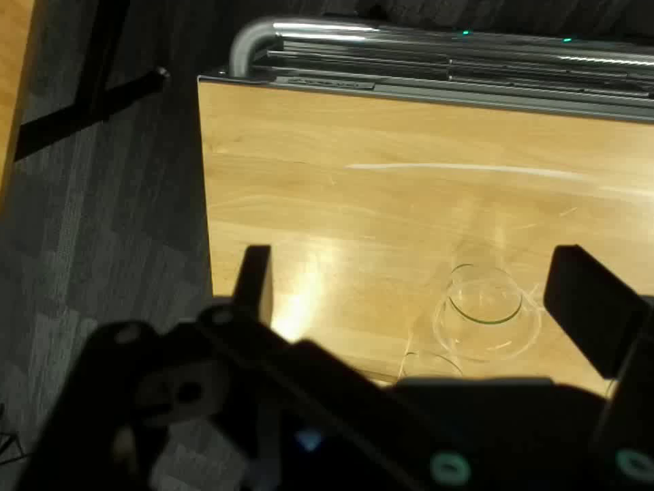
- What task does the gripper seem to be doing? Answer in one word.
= Grasping
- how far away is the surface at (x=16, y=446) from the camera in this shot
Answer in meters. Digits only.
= 2.59
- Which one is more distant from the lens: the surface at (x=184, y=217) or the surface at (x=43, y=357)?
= surface at (x=43, y=357)
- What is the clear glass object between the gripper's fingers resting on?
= It is resting on a light wooden tabletop.
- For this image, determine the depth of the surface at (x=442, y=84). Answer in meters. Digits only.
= 0.51
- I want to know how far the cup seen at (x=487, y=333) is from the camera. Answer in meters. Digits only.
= 0.58
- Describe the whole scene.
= A black gripper reaches over a light wooden table that has clear glassware on it. A shiny metal rail runs along the far edge of the table. The floor around it is dark, with a grey wood-like pattern.
